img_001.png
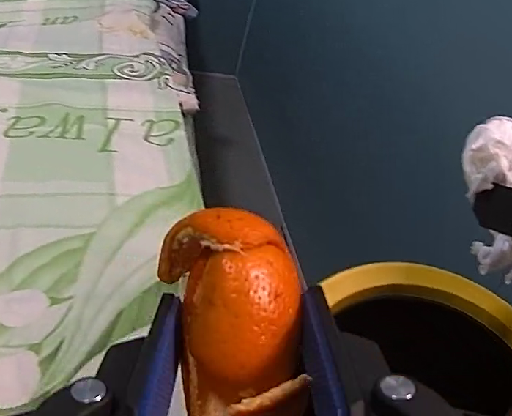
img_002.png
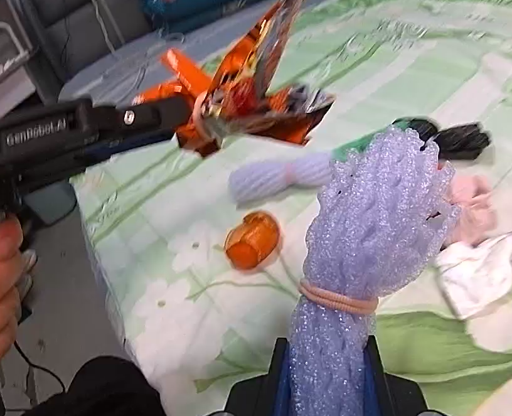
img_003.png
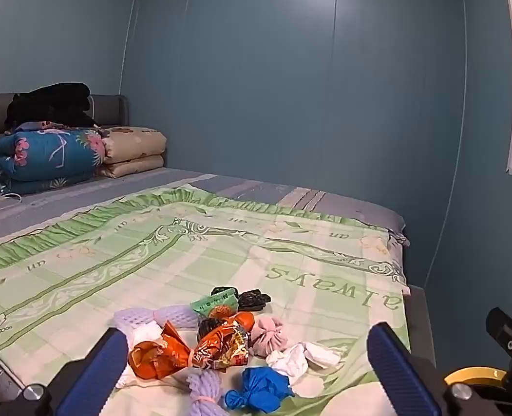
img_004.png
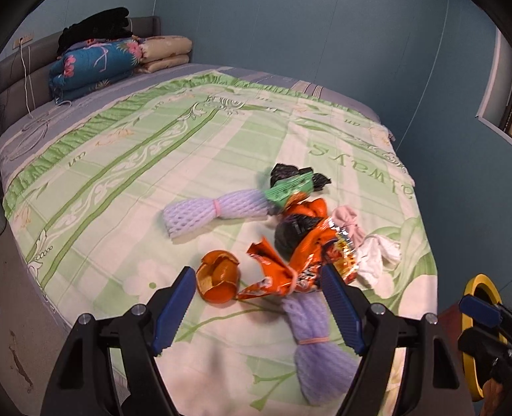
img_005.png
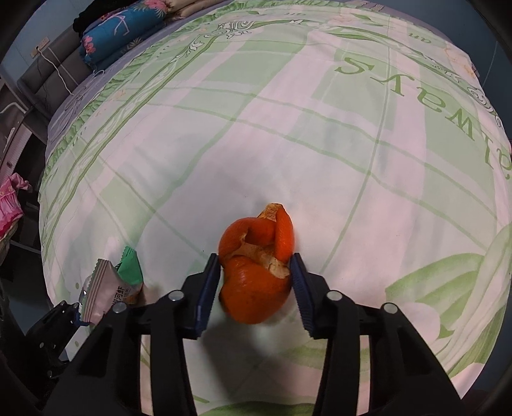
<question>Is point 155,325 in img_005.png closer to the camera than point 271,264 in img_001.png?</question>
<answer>Yes.</answer>
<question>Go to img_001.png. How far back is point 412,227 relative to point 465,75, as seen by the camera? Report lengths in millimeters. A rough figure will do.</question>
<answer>118</answer>
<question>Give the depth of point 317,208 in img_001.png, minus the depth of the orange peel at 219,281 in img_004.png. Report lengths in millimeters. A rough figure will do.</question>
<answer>821</answer>
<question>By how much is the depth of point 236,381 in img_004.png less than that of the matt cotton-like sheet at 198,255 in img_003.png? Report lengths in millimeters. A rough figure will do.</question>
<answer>643</answer>
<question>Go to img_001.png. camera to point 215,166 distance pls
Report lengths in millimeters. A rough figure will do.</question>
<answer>1331</answer>
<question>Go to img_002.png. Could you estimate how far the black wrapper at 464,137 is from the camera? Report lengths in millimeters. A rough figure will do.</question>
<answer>376</answer>
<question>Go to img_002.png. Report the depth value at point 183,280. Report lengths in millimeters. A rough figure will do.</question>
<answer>394</answer>
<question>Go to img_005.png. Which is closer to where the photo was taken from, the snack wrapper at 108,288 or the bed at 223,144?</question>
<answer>snack wrapper</answer>
